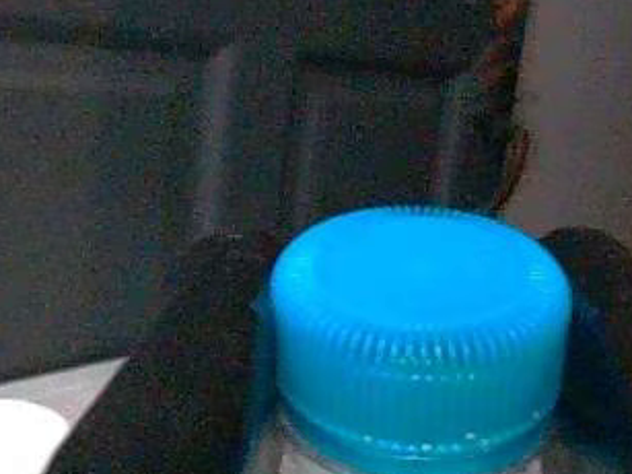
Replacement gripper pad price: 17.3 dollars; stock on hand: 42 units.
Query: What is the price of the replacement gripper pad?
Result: The replacement gripper pad costs 17.3 dollars.
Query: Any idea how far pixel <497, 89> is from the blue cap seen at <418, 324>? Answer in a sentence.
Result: I get 33.3 inches.
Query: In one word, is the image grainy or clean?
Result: Grainy
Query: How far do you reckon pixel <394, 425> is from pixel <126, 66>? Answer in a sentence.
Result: I get 20.2 inches.
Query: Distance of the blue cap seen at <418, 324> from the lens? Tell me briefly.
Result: Approximately 2.8 inches.
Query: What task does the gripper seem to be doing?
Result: Gripping a capped bottle
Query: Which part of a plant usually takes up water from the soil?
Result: The roots
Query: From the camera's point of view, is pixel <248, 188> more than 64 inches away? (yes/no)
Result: no
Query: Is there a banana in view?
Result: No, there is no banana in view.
